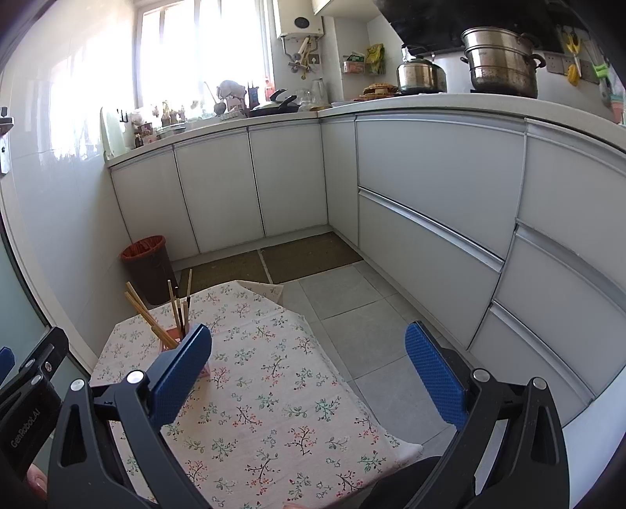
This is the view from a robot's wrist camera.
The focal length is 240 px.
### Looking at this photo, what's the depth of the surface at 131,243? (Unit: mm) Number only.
1123

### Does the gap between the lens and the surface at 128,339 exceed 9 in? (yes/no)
yes

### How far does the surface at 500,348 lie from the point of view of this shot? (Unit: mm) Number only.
464

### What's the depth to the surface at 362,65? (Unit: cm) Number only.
119.6

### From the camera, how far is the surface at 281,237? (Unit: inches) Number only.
58.1

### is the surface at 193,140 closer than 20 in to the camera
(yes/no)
no

